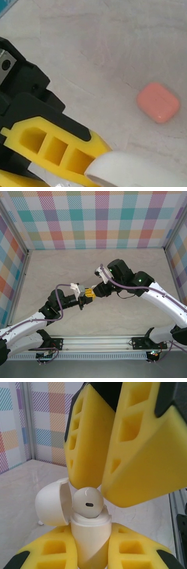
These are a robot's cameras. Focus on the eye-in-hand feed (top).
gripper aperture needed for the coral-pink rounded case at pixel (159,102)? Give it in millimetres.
59mm
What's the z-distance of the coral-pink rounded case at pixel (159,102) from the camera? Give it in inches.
14.7in
